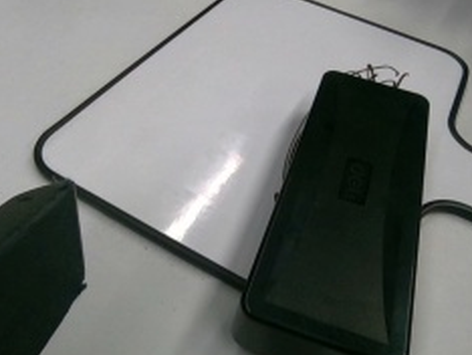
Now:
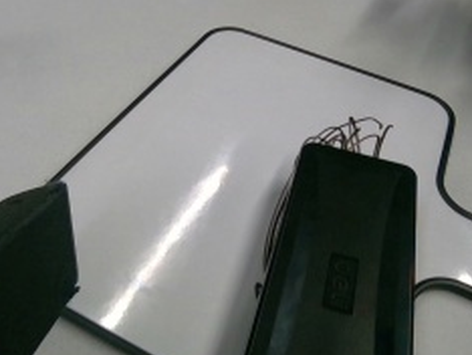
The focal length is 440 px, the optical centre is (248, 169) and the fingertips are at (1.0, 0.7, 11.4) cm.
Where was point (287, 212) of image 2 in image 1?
[306, 127]
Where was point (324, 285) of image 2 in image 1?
[340, 182]
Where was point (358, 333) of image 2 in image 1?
[369, 220]
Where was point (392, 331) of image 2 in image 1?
[401, 219]
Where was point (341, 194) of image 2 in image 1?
[358, 113]
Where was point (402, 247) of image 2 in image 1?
[414, 157]
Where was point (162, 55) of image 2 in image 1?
[190, 4]
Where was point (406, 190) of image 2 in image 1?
[419, 114]
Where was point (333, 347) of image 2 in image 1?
[346, 229]
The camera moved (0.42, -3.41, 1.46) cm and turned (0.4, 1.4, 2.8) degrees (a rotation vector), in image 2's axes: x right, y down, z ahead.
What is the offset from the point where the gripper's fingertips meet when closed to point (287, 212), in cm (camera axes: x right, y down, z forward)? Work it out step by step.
Same point in image 1: (306, 127)
Lens distortion: small
With the camera's turn undone = (306, 127) rotated by (-0.4, -1.4, -2.8) degrees = (293, 128)
Shift in y = 128 − 212 = -84 px
Pixels from centre = 128 − 169 = -41 px
Depth = (focal length × move down − pixels from centre × move ahead) ÷ shift = (440 × (-3.41) − (-41) × 1.46) ÷ (-84) = (-1500.4 − (-59.86)) ÷ (-84) = -1440.54 ÷ (-84) = 17.1 cm
Right of the camera = (x − centre x) × depth ÷ focal length = (287 − 248) × 17.1 ÷ 440 = 1.5 cm
Down from the camera = (y − centre y) × depth ÷ focal length = (212 − 169) × 17.1 ÷ 440 = 1.7 cm
Offset = (right, down, depth) − fingertips = (1.5, 1.7, 17.1) − (1.0, 0.7, 11.4) = (0.5, 1.0, 5.7) cm
If I closed now, would that point be between the fingertips? no
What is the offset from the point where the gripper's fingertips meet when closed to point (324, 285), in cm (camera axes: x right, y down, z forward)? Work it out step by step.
Same point in image 1: (340, 182)
Lens distortion: small
With the camera's turn undone = (340, 182) rotated by (-0.4, -1.4, -2.8) degrees = (329, 181)
Shift in y = 181 − 285 = -104 px
Pixels from centre = 181 − 169 = 12 px
Depth = (focal length × move down − pixels from centre × move ahead) ÷ shift = (440 × (-3.41) − 12 × 1.46) ÷ (-104) = (-1500.4 − 17.52) ÷ (-104) = -1517.92 ÷ (-104) = 14.6 cm
Right of the camera = (x − centre x) × depth ÷ focal length = (324 − 248) × 14.6 ÷ 440 = 2.5 cm
Down from the camera = (y − centre y) × depth ÷ focal length = (285 − 169) × 14.6 ÷ 440 = 3.8 cm
Offset = (right, down, depth) − fingertips = (2.5, 3.8, 14.6) − (1.0, 0.7, 11.4) = (1.5, 3.1, 3.2) cm
If I closed now, would that point be between the fingertips? no
